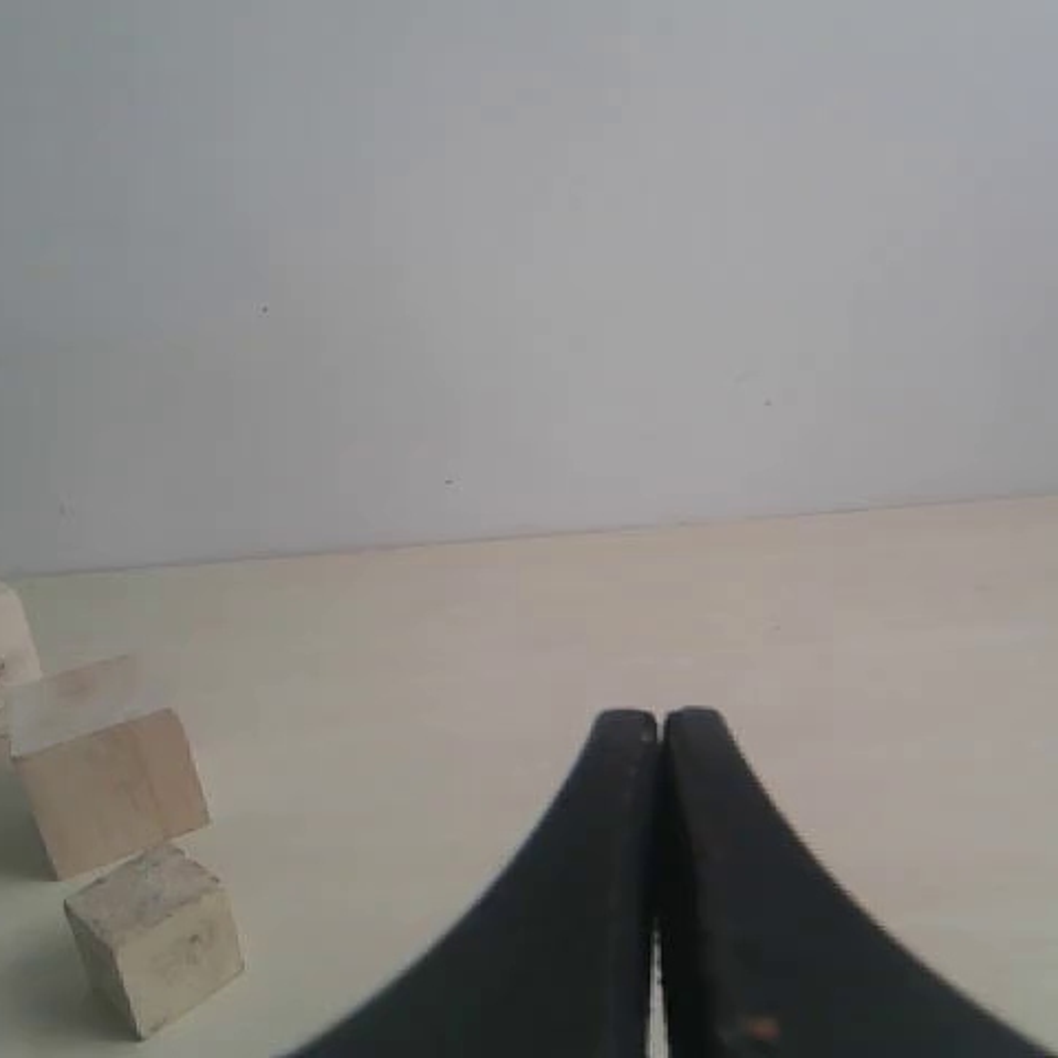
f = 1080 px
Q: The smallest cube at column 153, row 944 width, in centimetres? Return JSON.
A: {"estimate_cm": 5.3}
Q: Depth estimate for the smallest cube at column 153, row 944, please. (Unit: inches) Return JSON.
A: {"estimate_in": 14.1}
